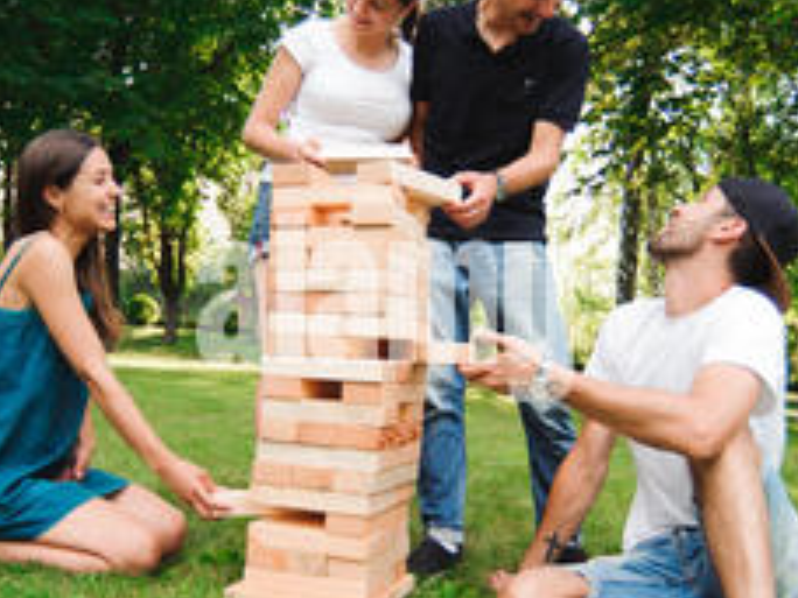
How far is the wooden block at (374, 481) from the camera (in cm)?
269.9
